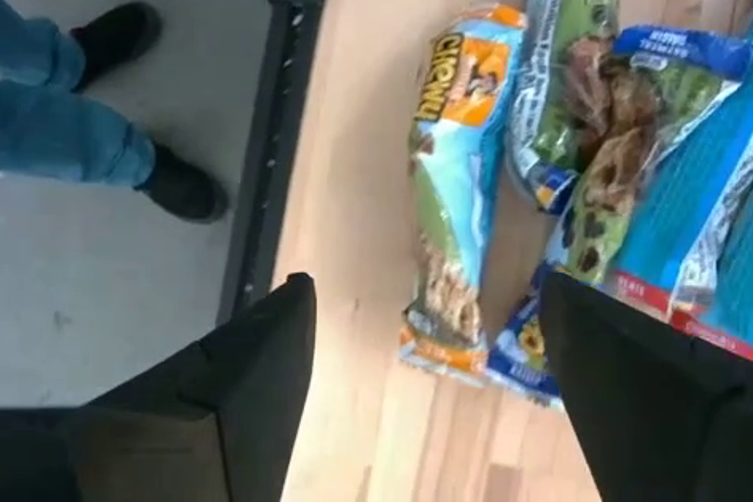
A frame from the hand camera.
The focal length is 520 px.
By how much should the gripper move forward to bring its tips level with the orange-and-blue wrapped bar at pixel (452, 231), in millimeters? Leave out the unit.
65

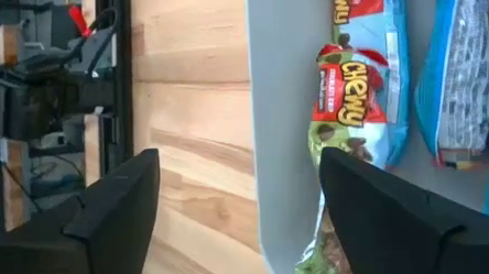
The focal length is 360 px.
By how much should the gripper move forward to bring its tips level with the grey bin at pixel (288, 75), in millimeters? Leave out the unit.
77

